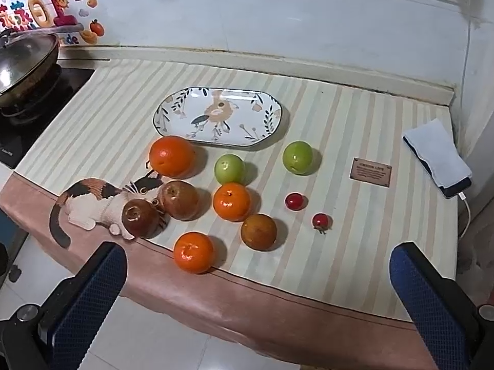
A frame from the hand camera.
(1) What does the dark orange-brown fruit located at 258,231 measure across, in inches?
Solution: 2.2 inches
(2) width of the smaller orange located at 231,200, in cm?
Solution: 6.5 centimetres
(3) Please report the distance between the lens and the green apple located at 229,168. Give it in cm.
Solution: 52.4 centimetres
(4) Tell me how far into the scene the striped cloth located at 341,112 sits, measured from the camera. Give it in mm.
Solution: 652 millimetres
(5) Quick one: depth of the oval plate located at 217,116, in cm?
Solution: 67.1 centimetres
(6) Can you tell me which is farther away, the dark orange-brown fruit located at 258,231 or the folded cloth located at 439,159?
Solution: the folded cloth
